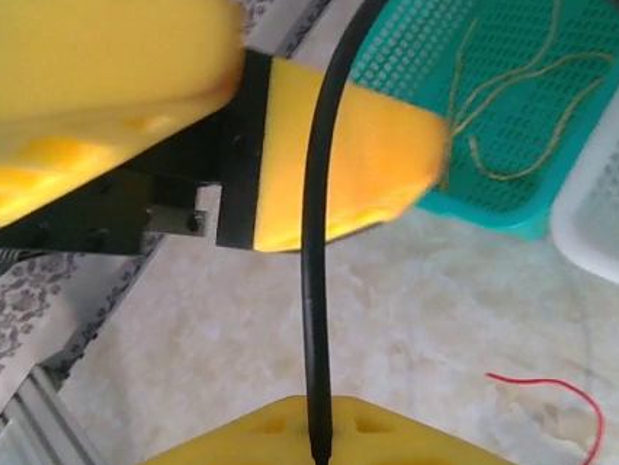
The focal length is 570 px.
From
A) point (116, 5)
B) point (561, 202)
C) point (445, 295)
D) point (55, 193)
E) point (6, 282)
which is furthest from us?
point (6, 282)

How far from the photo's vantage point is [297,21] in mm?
859

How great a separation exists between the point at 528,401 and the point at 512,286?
93mm

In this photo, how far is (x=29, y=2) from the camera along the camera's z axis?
7.0cm

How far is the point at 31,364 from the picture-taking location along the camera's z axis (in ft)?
2.474

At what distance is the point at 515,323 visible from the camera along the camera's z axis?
1.497 ft

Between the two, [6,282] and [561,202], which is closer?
[561,202]

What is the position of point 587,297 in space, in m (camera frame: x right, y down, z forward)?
(0.213, 0.049, 0.436)

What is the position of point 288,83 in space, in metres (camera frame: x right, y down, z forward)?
(-0.006, -0.043, 0.165)

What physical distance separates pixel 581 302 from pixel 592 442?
10.1 centimetres

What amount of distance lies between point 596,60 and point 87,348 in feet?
2.155

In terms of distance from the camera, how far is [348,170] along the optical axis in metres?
0.148

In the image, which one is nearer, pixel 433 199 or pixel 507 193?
pixel 433 199

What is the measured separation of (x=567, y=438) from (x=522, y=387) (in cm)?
4.6

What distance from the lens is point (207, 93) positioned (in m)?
0.077

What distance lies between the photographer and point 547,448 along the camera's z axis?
0.404 meters

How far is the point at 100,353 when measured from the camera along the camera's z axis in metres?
0.702
